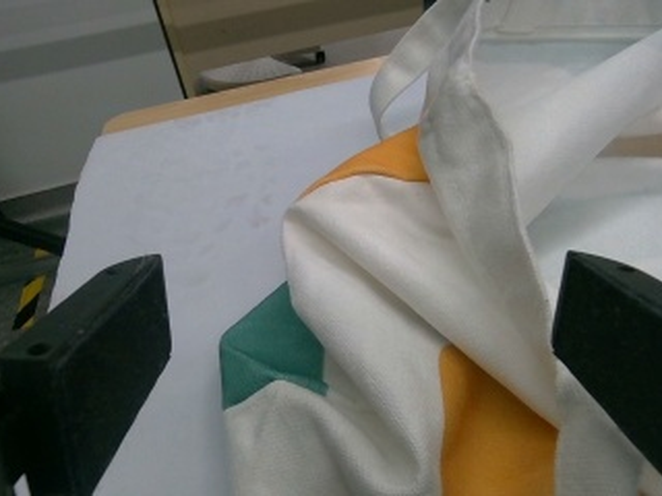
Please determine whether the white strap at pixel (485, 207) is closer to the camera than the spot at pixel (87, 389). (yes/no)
no
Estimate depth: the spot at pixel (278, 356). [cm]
17.6 centimetres
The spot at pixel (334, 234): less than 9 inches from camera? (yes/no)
yes
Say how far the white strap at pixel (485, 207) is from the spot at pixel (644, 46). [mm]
153 millimetres
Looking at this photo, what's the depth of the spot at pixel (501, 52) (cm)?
24.6 centimetres
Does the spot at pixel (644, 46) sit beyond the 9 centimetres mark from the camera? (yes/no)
yes
